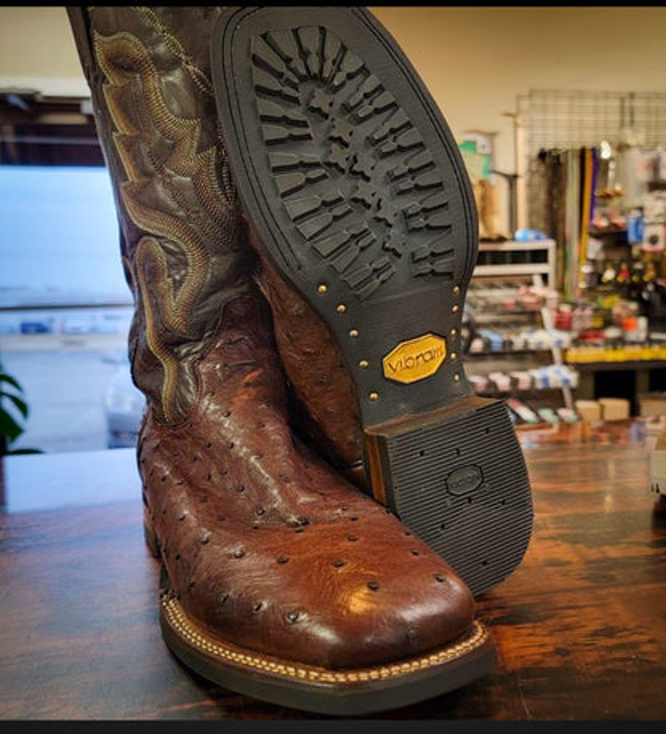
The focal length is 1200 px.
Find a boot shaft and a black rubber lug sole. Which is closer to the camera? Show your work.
Boot shaft: at (167, 186), depth ≈ 52.5 cm
Black rubber lug sole: at (375, 256), depth ≈ 47.5 cm
Compare the depths: 47.5 < 52.5
Closer to the camera: black rubber lug sole
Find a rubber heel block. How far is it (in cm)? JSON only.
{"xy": [458, 485], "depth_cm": 47.5}
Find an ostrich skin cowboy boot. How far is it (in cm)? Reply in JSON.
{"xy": [228, 424], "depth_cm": 51.3}
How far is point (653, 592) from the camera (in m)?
0.501
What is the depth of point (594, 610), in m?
0.485
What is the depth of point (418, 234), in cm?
48.5
